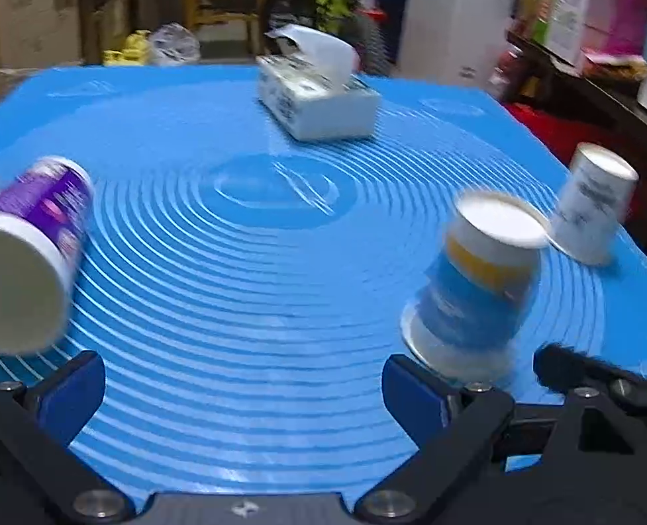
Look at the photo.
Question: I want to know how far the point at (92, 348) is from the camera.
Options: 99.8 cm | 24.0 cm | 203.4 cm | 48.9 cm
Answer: 24.0 cm

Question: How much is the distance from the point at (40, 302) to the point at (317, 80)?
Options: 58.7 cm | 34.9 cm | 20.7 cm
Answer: 34.9 cm

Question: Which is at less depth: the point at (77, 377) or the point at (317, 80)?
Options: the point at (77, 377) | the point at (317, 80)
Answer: the point at (77, 377)

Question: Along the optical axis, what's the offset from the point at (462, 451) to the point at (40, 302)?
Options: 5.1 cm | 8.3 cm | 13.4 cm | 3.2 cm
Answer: 13.4 cm

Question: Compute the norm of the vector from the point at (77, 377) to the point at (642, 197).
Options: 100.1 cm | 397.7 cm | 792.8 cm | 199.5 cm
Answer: 100.1 cm

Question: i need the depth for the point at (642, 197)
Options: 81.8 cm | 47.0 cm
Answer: 81.8 cm

